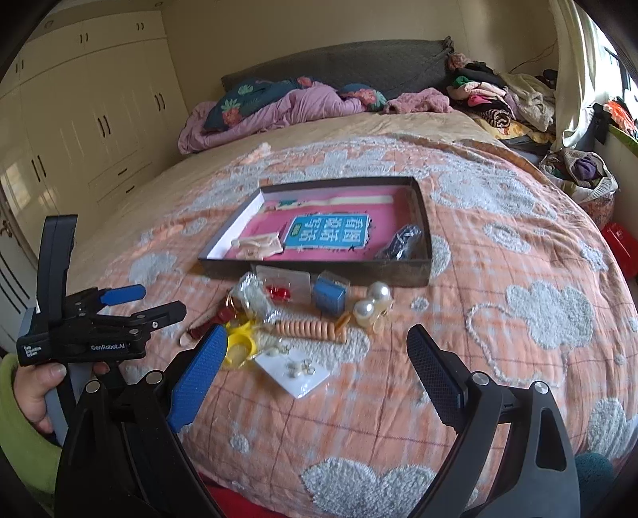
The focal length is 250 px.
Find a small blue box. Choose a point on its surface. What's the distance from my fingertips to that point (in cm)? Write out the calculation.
Where the fingertips would meet: at (318, 329), depth ~ 12.9 cm
Small blue box: at (329, 295), depth ~ 23.2 cm
Ahead = object depth - fingertip depth = 23.2 - 12.9 = 10.3 cm
Right of the fingertips ~ 1.1 cm
Down from the fingertips ~ -0.4 cm
Total distance = sqrt(ahead**2 + right**2 + down**2) = sqrt(10.3**2 + 1.1**2 + (-0.4)**2) = 10.4 cm
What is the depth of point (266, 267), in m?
0.28
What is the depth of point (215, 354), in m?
0.10
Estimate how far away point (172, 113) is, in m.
2.09
